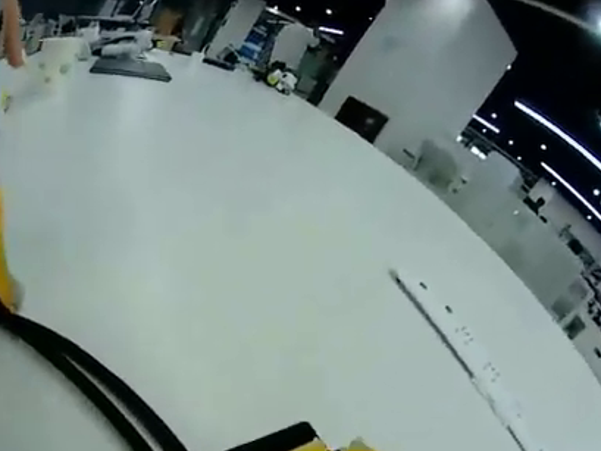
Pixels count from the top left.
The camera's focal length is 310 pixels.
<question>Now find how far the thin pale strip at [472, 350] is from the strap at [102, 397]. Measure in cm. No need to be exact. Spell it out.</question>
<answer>Twenty-nine centimetres.</answer>
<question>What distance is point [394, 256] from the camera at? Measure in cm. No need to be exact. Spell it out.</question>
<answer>Thirty-three centimetres.</answer>
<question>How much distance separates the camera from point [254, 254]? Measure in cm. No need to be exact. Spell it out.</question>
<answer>Twenty-two centimetres.</answer>
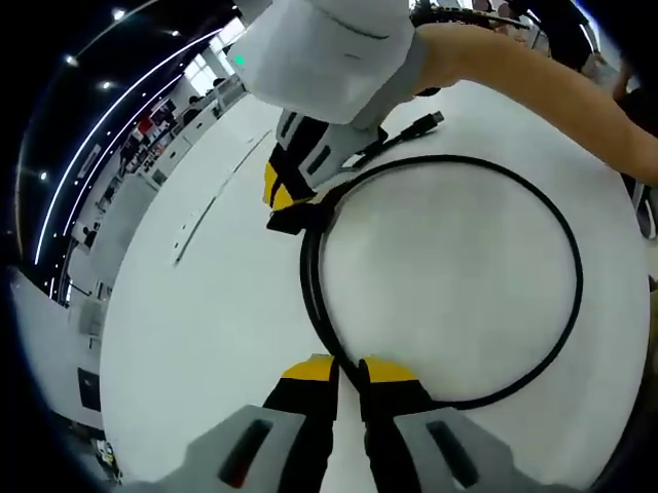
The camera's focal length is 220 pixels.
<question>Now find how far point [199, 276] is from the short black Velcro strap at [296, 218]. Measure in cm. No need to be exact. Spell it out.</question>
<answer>Fifteen centimetres.</answer>
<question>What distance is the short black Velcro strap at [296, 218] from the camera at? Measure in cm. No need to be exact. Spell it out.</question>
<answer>Twenty centimetres.</answer>
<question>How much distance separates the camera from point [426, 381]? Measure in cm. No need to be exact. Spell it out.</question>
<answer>Eleven centimetres.</answer>
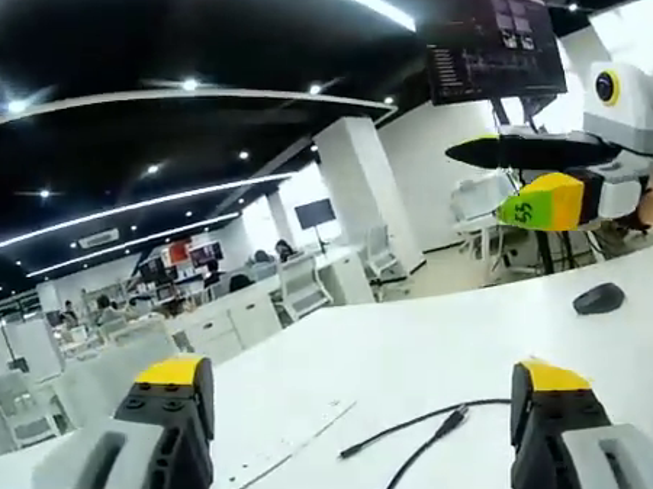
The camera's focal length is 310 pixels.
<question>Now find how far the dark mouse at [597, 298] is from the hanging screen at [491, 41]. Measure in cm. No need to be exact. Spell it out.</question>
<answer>Sixty-seven centimetres.</answer>
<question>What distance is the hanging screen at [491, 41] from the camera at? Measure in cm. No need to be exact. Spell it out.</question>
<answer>Fifty-eight centimetres.</answer>
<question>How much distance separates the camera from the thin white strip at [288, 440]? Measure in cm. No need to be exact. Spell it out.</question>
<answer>Forty-two centimetres.</answer>
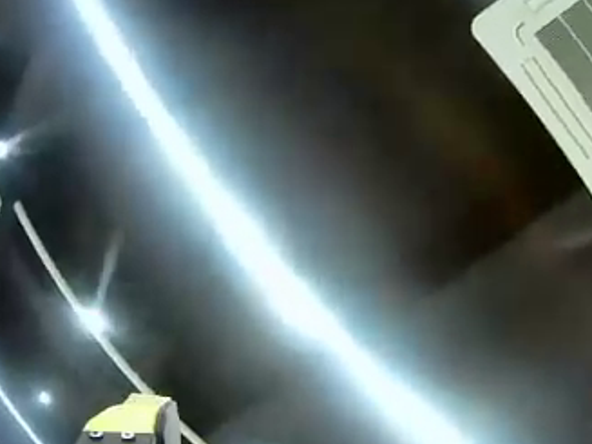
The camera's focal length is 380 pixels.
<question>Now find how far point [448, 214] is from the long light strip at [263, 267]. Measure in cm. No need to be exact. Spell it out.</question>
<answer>Ninety-two centimetres.</answer>
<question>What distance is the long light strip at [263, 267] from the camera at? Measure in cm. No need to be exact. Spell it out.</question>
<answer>One hundred sixty-nine centimetres.</answer>
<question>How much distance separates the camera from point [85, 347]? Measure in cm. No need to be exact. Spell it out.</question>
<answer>Two hundred eighty-four centimetres.</answer>
